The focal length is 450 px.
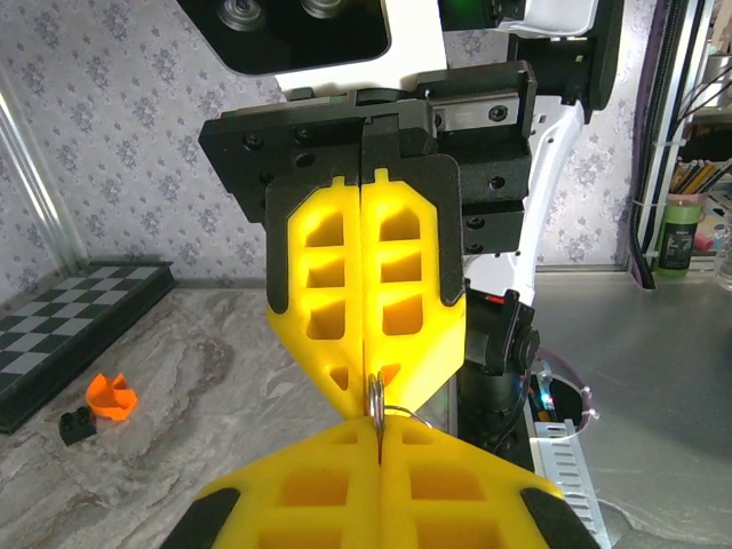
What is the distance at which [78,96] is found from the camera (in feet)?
2.388

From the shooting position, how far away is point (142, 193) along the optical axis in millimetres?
801

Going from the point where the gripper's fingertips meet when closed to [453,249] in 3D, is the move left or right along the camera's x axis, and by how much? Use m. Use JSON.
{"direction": "right", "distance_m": 0.019}

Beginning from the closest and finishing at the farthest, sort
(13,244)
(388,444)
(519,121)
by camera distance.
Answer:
(388,444) < (519,121) < (13,244)

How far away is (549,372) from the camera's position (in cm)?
52.4

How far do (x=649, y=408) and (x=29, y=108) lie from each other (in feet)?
3.307

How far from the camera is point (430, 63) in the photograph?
130mm

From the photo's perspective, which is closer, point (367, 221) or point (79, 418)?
point (367, 221)

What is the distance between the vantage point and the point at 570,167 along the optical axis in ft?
2.203

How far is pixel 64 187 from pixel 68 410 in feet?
1.515

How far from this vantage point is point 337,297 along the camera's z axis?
4.44 inches

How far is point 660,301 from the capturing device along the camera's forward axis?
639 mm

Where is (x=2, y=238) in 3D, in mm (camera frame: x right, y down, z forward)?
(-629, -63, 757)

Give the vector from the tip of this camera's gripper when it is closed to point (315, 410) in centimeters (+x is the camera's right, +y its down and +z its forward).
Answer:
(-6.6, 12.0, 42.3)

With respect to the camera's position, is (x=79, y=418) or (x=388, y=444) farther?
(x=79, y=418)

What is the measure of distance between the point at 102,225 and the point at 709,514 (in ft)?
3.188

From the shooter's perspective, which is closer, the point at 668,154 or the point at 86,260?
the point at 668,154

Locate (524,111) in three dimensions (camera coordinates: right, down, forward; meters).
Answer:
(0.046, -0.049, 0.135)

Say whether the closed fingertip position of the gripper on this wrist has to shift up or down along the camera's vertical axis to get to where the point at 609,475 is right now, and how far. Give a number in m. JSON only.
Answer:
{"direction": "down", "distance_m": 0.150}

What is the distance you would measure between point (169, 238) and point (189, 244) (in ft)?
0.127

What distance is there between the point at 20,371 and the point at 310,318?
62.4 centimetres

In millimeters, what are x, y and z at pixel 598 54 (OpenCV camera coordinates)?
(197, -192, 385)

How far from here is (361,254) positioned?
0.114m

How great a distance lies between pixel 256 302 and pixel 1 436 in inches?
14.00

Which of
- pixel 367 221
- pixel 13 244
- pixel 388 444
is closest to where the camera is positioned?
pixel 388 444

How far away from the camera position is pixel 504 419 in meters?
0.457

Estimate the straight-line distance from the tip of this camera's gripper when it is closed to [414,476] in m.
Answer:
0.023
